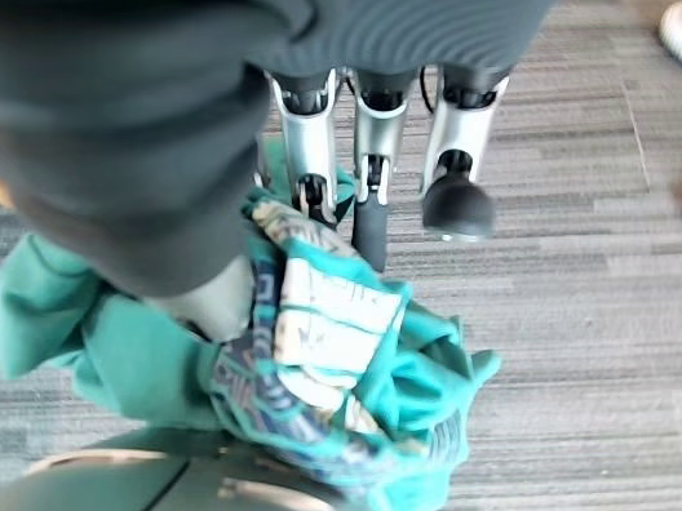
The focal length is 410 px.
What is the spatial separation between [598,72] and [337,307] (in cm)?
75.7

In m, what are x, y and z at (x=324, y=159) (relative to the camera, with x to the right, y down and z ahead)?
(-0.006, -0.036, 0.153)

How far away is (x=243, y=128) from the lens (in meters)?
0.069

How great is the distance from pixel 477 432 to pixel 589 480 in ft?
0.492

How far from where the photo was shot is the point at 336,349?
0.100 m

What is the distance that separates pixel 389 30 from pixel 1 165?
69 mm

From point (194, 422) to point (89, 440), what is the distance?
0.569m

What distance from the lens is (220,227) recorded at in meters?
0.077

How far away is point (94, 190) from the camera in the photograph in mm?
63

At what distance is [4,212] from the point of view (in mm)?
615

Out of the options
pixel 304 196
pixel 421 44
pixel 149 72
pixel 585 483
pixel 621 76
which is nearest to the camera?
pixel 149 72

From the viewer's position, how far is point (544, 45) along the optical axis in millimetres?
667

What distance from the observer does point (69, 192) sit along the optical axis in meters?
0.063

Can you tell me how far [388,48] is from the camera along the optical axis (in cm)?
8.1

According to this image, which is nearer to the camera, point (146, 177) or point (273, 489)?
point (146, 177)

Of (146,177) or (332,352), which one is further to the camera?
(332,352)

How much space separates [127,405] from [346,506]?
66 mm

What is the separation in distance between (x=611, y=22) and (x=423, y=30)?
0.814 meters

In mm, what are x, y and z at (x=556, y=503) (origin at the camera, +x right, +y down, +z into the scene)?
(271, 314, 523)

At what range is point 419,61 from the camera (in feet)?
0.291

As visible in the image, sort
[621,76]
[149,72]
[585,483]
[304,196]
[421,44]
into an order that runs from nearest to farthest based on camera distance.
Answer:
[149,72]
[421,44]
[304,196]
[585,483]
[621,76]

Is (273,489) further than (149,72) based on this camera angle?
Yes

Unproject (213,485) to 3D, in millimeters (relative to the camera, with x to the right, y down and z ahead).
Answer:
(-26, 48, 84)
